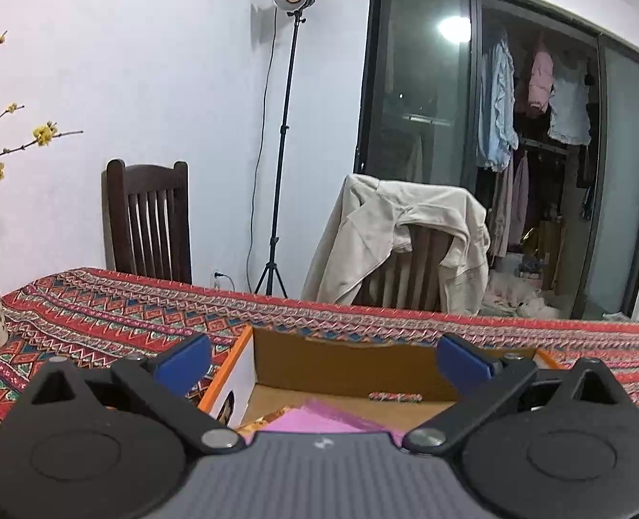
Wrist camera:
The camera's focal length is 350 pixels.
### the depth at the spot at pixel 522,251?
347.8 centimeters

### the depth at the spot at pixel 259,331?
35.7 centimeters

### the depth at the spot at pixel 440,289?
116.0 centimeters

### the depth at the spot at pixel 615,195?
183.5 centimeters

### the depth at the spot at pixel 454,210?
110.2 centimeters

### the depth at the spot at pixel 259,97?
162.2 centimeters

